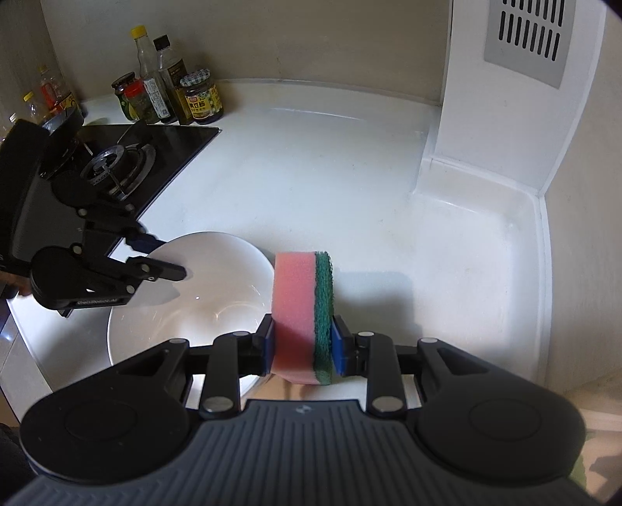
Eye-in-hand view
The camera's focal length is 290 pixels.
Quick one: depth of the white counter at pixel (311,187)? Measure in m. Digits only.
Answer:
0.366
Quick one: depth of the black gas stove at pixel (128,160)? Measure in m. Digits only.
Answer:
0.407
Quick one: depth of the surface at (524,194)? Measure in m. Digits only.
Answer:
0.258
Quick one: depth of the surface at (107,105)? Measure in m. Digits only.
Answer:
0.662
